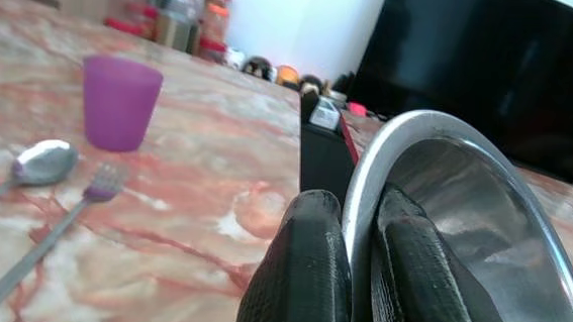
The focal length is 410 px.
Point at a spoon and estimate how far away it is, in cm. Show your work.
Position in the image: (42, 162)
Opposite edges: (26, 149), (36, 185)
Apparent size = √((36 - 26)² + (185 - 149)²) = 37 px
True size ≈ 3.0 cm
Distance = focal length × true size / apparent size = 410 × 3.0 / 37 = 33.2 cm
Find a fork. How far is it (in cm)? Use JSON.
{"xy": [51, 236], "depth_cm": 27.2}
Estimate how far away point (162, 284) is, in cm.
26.6
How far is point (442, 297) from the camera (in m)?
0.060
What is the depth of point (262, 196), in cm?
42.4
